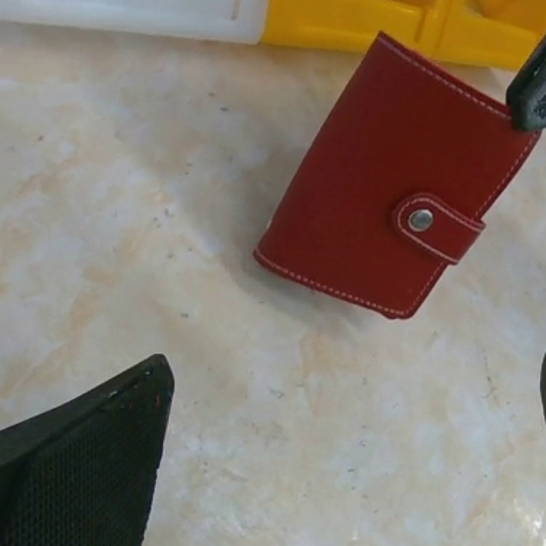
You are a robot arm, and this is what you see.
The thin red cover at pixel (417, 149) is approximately 73 mm in width.
